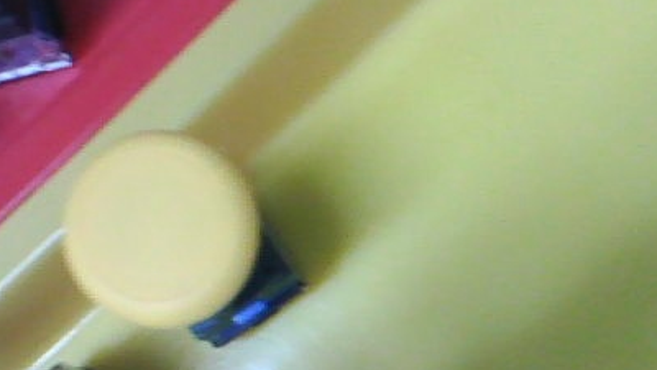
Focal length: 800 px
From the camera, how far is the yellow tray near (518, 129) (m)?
0.216 metres
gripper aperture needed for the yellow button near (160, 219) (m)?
0.037 metres
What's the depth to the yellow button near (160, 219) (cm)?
15.3 centimetres
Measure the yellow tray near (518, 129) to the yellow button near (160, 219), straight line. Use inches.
4.4 inches
